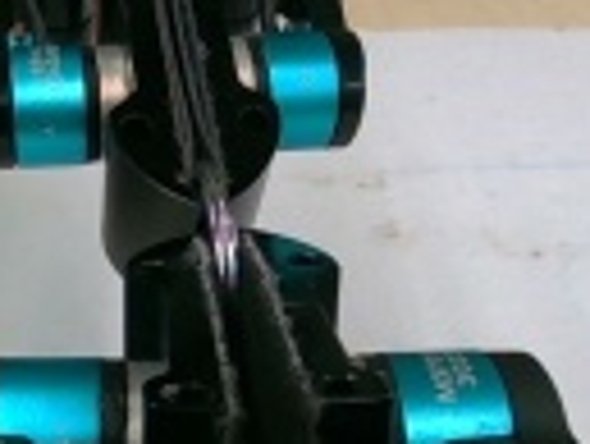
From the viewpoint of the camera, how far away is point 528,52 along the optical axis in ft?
1.798

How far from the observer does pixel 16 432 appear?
84mm

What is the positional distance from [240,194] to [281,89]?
0.020m

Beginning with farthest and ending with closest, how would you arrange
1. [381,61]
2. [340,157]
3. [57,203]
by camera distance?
1. [381,61]
2. [340,157]
3. [57,203]

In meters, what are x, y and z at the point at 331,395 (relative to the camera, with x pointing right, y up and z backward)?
(0.003, -0.013, -0.078)

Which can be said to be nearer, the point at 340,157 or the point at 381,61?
the point at 340,157

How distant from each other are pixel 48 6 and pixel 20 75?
18 mm

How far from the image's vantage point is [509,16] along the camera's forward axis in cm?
61.0

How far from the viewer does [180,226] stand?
0.369 ft

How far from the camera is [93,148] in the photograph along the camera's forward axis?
0.405 ft

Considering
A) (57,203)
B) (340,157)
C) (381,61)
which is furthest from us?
(381,61)

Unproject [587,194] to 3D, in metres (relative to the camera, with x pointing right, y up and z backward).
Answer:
(0.118, 0.011, -0.441)

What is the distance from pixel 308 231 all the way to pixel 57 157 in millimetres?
285

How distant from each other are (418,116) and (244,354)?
0.405m

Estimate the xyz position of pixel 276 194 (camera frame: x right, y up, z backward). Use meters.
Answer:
(-0.009, 0.011, -0.427)

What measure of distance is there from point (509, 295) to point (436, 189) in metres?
0.070

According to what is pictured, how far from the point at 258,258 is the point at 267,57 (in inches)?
1.21

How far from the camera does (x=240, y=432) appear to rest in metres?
0.083

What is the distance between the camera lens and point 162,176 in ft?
0.368

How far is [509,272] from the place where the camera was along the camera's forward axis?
0.393 m

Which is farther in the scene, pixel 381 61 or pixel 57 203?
pixel 381 61

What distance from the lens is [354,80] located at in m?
0.132
